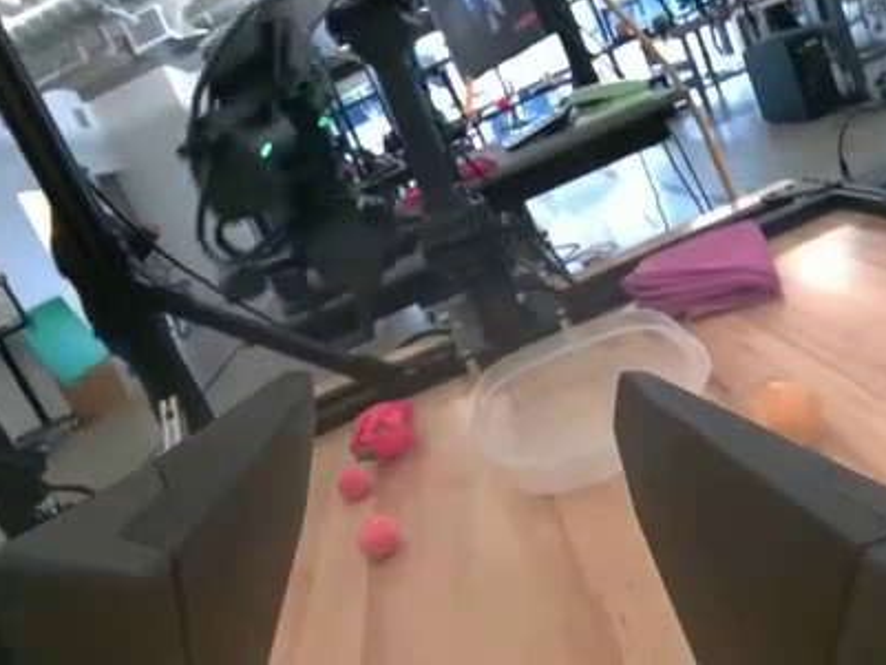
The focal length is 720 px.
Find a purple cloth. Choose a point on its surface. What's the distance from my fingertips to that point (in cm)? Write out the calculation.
Where the fingertips would meet: pixel (476, 393), depth: about 10.9 cm
Purple cloth: pixel (710, 277), depth: about 64.7 cm
Forward = object depth - fingertip depth = 64.7 - 10.9 = 53.8 cm
Right of the fingertips: about 26.4 cm
Down from the fingertips: about -1.3 cm
Distance = sqrt(forward^2 + right^2 + down^2) = sqrt(53.8^2 + 26.4^2 + (-1.3)^2) = 59.9 cm
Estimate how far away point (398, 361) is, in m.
0.823
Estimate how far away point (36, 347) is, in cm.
441.5
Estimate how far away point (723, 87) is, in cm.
465.6
